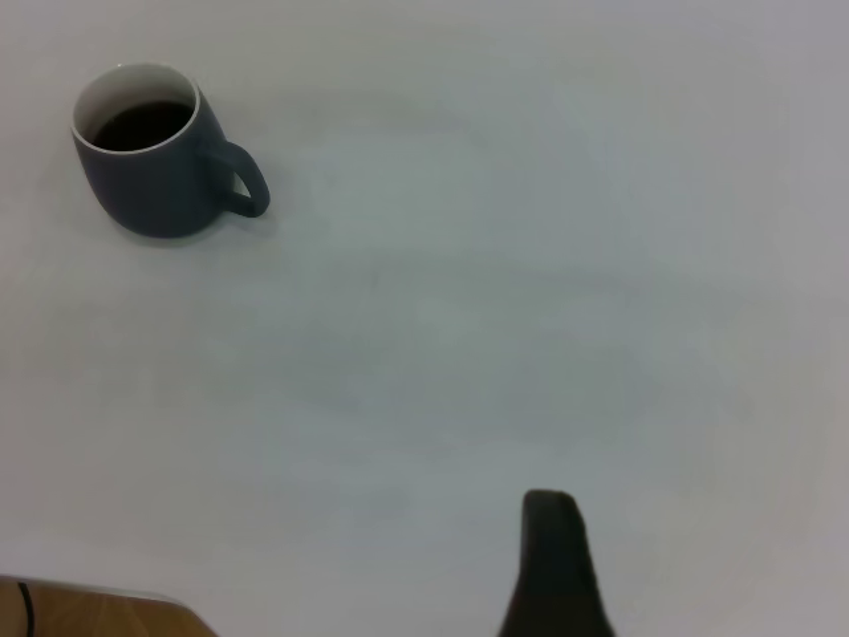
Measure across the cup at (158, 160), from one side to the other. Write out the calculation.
Actual size ≈ 9.5 cm
Edges: (102, 203), (215, 118)
Size in the image = √((215 - 102)² + (203 - 118)²) = 141 px
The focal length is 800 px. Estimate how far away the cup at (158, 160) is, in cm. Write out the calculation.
Depth = focal length × actual size / size in the image = 800 × 9.5 / 141 = 53.9 cm
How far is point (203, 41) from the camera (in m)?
0.66
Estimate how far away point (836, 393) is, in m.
0.51
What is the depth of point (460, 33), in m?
0.67
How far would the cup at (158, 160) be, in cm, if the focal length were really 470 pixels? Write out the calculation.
Depth = focal length × actual size / size in the image = 470 × 9.5 / 141 = 31.7 cm
